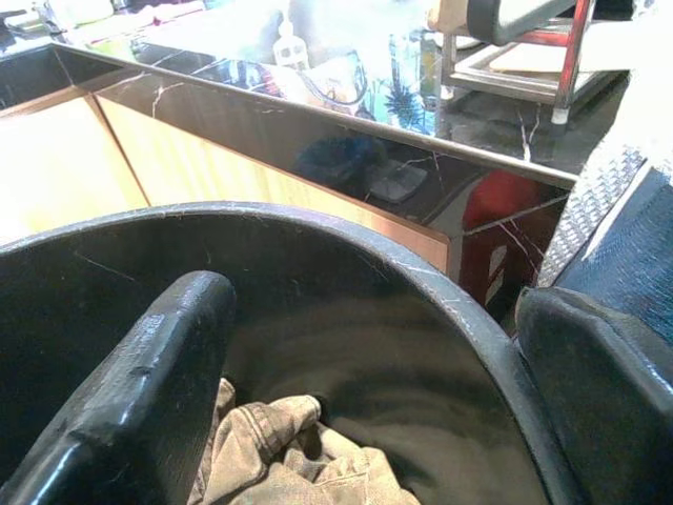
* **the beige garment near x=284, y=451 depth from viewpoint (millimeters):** 229
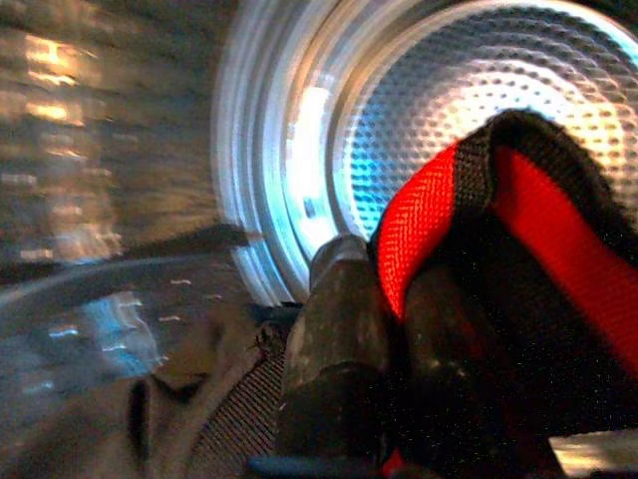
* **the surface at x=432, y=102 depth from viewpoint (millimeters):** 448
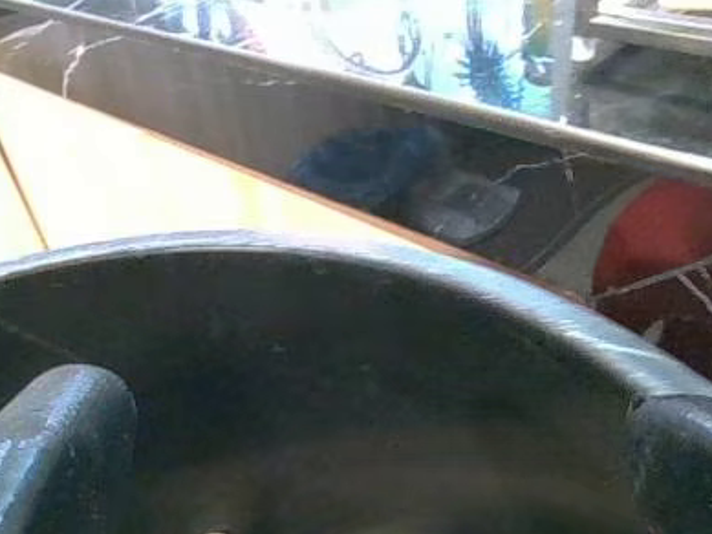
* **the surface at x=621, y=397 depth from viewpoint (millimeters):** 140
